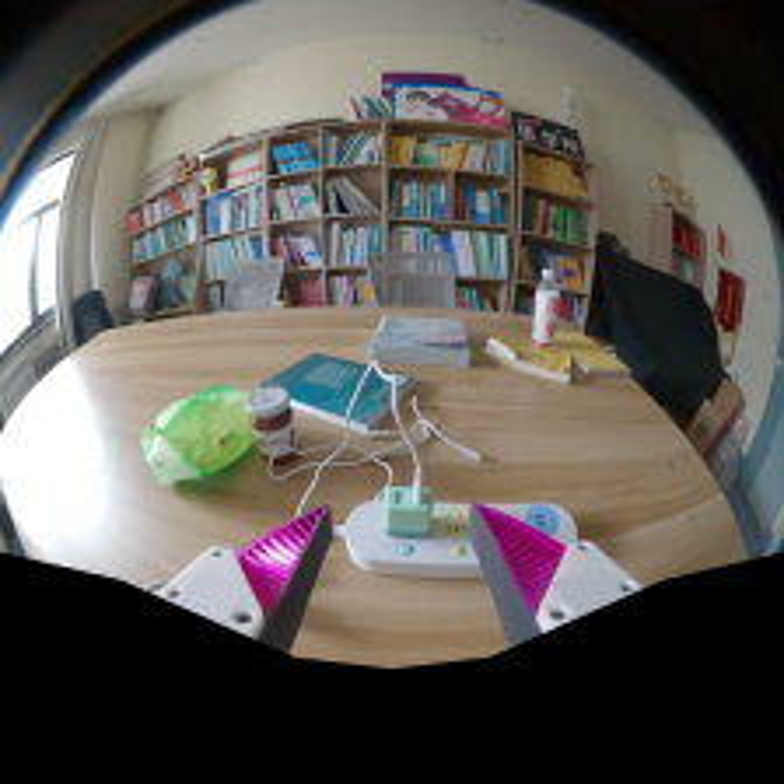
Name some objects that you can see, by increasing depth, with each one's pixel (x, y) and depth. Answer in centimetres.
1. white power strip: [586, 579]; 6.9 cm
2. white power strip: [211, 586]; 6.9 cm
3. white power strip: [449, 551]; 24.4 cm
4. green charger: [404, 516]; 24.5 cm
5. brown jar: [271, 414]; 34.4 cm
6. green plastic bag: [208, 432]; 35.4 cm
7. teal book: [320, 386]; 52.3 cm
8. yellow book: [512, 351]; 64.1 cm
9. plastic bottle: [547, 292]; 64.3 cm
10. gray book: [397, 337]; 66.2 cm
11. yellow book: [593, 358]; 66.7 cm
12. wooden bookshelf: [565, 183]; 146.1 cm
13. gray mesh chair: [397, 278]; 146.8 cm
14. wooden bookshelf: [372, 180]; 165.0 cm
15. yellow book: [572, 267]; 176.1 cm
16. gray mesh chair: [250, 285]; 183.5 cm

